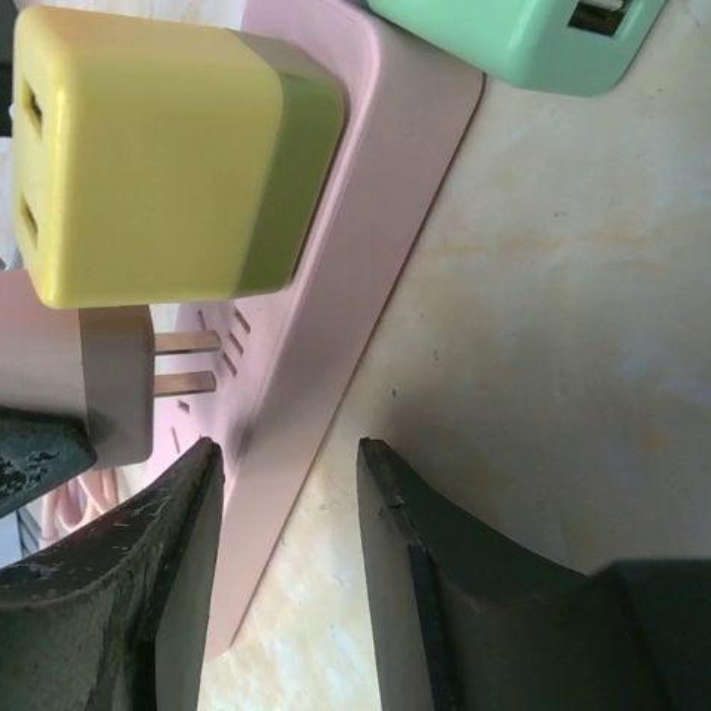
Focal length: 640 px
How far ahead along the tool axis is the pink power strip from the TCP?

0.3in.

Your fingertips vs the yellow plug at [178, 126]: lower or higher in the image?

Lower.

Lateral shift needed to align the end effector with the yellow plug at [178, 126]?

Left 0.6in.

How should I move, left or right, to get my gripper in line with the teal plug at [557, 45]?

Right.

